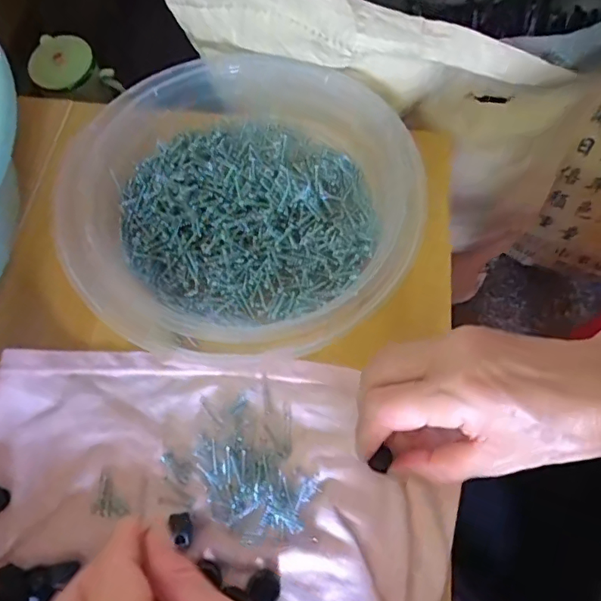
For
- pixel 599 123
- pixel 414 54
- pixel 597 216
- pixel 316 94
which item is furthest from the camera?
pixel 597 216

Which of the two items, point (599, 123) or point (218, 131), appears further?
point (599, 123)

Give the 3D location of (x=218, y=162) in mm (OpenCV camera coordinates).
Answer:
(-56, -95, 343)

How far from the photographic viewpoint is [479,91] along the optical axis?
38.7 centimetres

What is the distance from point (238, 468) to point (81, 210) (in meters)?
0.178

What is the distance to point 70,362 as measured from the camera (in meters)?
0.305

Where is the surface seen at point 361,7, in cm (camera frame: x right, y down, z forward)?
(3.8, -18.5, 31.5)

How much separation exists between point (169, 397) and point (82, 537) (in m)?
0.085

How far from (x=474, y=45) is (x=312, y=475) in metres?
0.282

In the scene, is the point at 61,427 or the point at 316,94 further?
the point at 316,94

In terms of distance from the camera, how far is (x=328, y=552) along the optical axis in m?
0.261

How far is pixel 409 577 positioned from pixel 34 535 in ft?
0.660

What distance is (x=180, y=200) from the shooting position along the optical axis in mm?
321

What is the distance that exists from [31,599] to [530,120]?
1.473ft

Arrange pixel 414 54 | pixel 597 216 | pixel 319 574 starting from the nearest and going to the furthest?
pixel 319 574 < pixel 414 54 < pixel 597 216

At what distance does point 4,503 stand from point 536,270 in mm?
885

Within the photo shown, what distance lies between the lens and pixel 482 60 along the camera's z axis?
323 millimetres

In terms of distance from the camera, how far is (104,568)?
0.188m

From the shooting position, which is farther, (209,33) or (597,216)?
(597,216)

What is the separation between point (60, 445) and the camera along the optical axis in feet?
0.935

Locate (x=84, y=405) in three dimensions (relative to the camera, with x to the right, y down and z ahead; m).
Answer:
(-0.128, 0.062, 0.296)

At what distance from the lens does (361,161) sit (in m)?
0.353

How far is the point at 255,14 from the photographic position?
0.339 m
